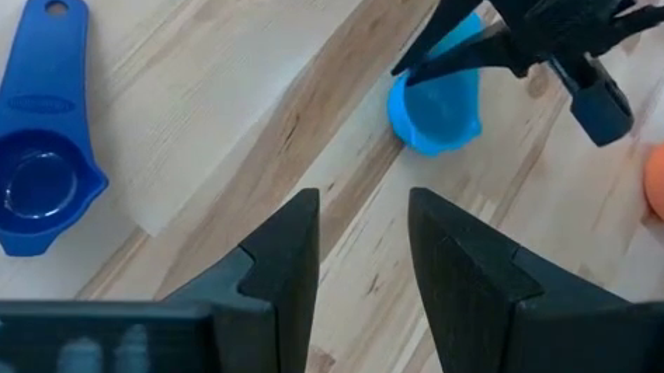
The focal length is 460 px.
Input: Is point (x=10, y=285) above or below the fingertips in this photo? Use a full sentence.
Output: Point (x=10, y=285) appears below the fingertips in the photo.
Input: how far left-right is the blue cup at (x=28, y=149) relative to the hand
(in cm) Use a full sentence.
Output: Compared with the fingertips, the blue cup at (x=28, y=149) sits off to the side by 15.8 centimetres to the left.
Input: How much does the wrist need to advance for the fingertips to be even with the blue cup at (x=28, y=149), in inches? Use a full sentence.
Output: Looking down the gripper's axis, the fingertips are behind the blue cup at (x=28, y=149) by 4.3 inches.
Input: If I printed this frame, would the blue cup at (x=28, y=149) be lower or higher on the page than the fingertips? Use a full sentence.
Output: In the frame, the blue cup at (x=28, y=149) appears higher than the fingertips.
